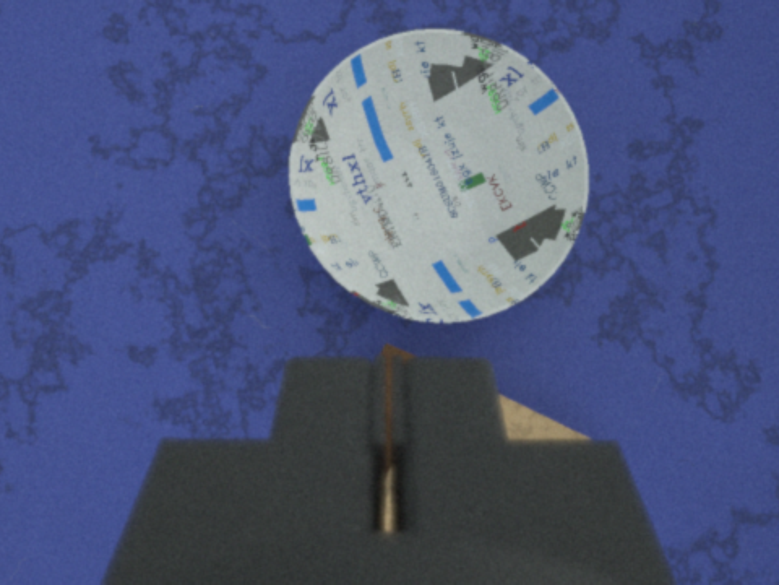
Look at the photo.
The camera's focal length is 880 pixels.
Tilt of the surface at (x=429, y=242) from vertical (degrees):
90 degrees
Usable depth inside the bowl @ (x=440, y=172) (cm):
2.7 centimetres
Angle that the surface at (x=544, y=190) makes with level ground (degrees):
45 degrees
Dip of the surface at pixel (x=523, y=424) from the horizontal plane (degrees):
24 degrees
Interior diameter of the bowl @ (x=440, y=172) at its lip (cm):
10.3 centimetres
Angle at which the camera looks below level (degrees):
81 degrees
